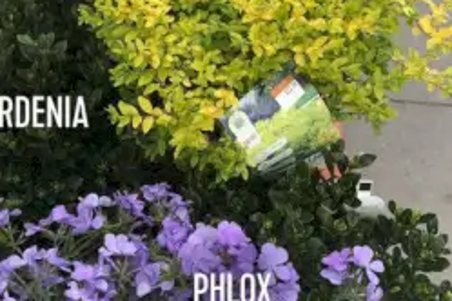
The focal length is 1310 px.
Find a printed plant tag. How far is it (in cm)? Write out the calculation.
Position in the image: (282, 122)
Opposite edges: (229, 133), (329, 113)
Span in the image = √((329 − 229)² + (133 − 113)²) = 102 px
Actual span ≈ 12.4 cm
Depth = focal length × actual span / span in the image = 1310 × 12.4 / 102 = 159.3 cm
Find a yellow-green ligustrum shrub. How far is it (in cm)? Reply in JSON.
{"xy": [275, 4], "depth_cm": 157.3}
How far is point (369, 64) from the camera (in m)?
1.626
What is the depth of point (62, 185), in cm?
171.9
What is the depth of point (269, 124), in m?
1.597
